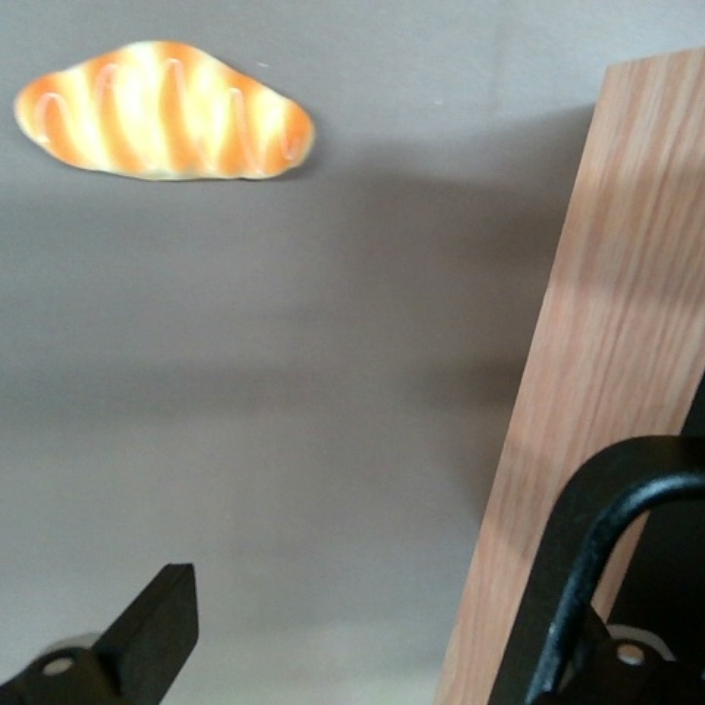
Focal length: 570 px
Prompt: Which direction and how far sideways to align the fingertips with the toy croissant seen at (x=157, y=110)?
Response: For the toy croissant seen at (x=157, y=110): 10.1 cm to the left.

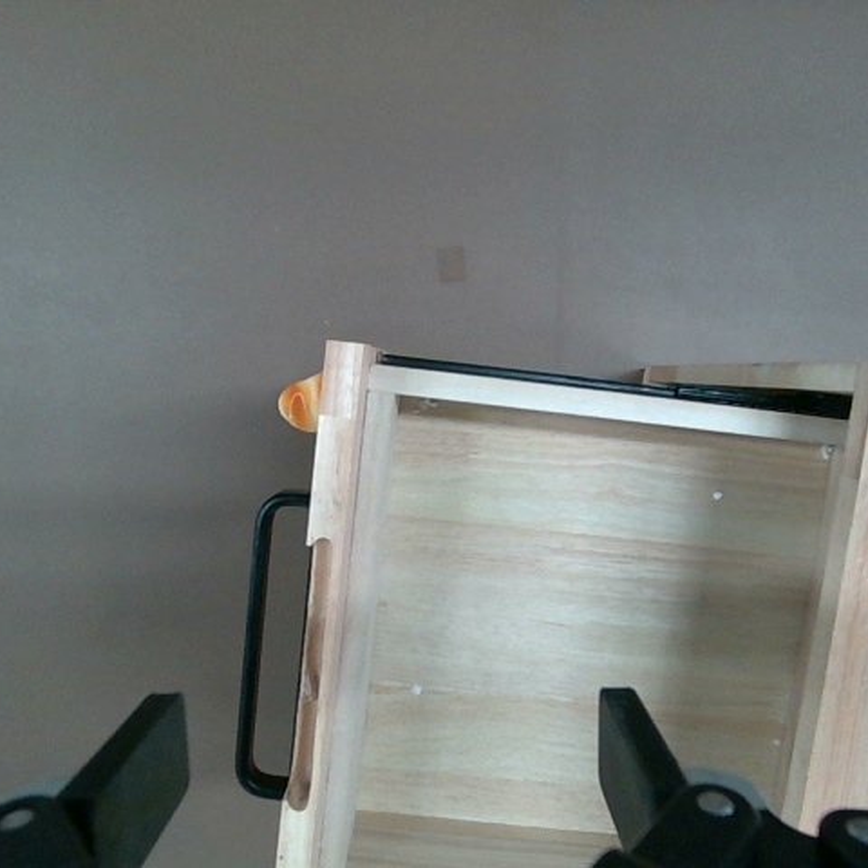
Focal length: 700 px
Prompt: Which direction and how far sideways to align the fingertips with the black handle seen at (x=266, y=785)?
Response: For the black handle seen at (x=266, y=785): 8.1 cm to the left.

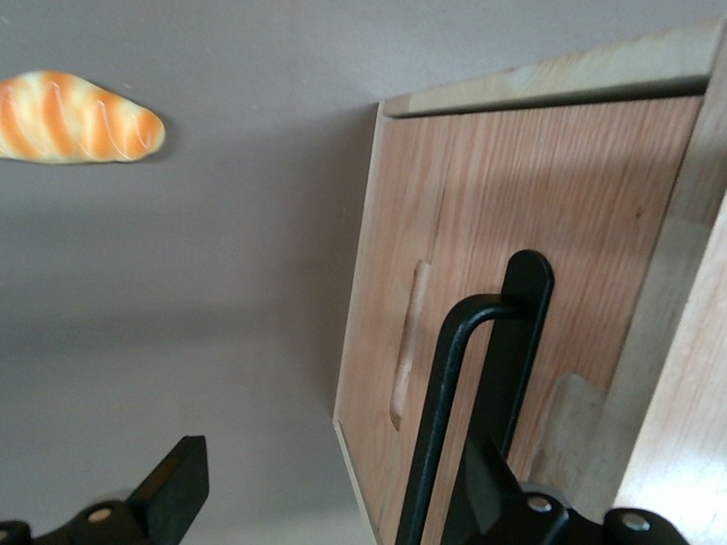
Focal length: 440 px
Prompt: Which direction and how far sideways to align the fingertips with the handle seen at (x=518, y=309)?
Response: For the handle seen at (x=518, y=309): 7.3 cm to the right.

